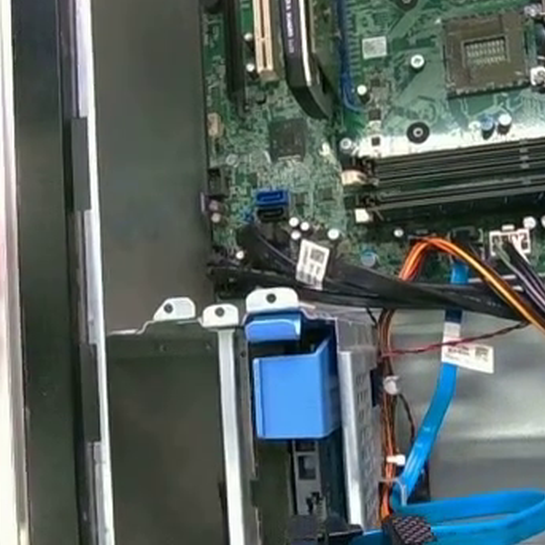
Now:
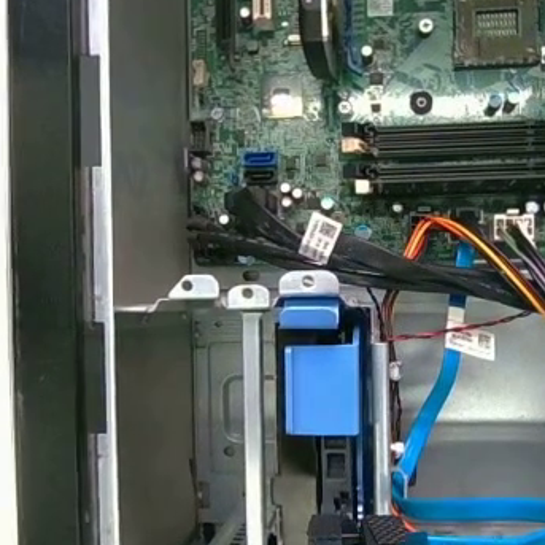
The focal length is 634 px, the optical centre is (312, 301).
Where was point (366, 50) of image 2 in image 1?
[361, 89]
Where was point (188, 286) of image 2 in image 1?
[169, 309]
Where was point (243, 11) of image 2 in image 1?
[249, 66]
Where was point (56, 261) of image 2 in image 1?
[54, 292]
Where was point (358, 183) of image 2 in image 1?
[357, 212]
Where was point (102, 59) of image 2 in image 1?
[89, 120]
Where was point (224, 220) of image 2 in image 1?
[241, 255]
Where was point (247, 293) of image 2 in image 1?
[219, 312]
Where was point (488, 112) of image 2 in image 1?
[482, 135]
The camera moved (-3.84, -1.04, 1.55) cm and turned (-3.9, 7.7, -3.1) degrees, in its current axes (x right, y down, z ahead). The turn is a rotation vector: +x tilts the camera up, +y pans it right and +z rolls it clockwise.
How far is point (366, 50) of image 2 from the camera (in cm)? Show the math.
Match in image 1: (361, 89)
Lens distortion: small
With the camera's turn undone = (361, 89) rotated by (3.9, -7.7, 3.1) degrees = (289, 41)
Parallax in x = 289 - 366 = -77 px
Pixels from centre = 289 - 312 = -23 px
Depth = (focal length × move right - pixels from centre × move ahead) / parallax = (634 × (-3.84) - (-23) × 1.55) / (-77) = (-2434.56 - (-35.65)) / (-77) = -2398.91 / (-77) = 31.2 cm
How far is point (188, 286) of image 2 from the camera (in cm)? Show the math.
Match in image 1: (169, 309)
Lens distortion: small
With the camera's turn undone = (169, 309) rotated by (3.9, -7.7, 3.1) degrees = (77, 255)
Parallax in x = 77 - 188 = -111 px
Pixels from centre = 77 - 312 = -235 px
Depth = (focal length × move right - pixels from centre × move ahead) / parallax = (634 × (-3.84) - (-235) × 1.55) / (-111) = (-2434.56 - (-364.25)) / (-111) = -2070.31 / (-111) = 18.7 cm
